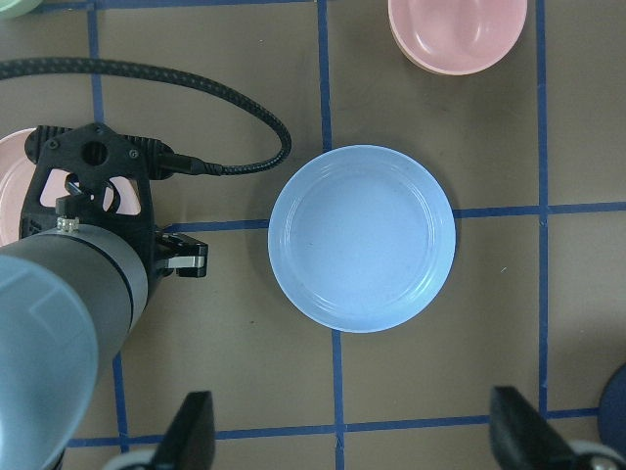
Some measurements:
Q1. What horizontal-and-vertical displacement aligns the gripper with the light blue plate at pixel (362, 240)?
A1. right by 3.9 cm; up by 1.4 cm

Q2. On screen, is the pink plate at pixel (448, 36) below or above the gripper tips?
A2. above

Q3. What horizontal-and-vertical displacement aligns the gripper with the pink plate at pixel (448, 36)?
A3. right by 12.9 cm; up by 23.1 cm

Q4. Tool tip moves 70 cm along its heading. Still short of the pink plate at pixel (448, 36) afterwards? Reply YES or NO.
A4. NO

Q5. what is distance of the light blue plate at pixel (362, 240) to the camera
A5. 50.0 cm

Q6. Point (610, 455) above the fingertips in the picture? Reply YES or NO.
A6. NO

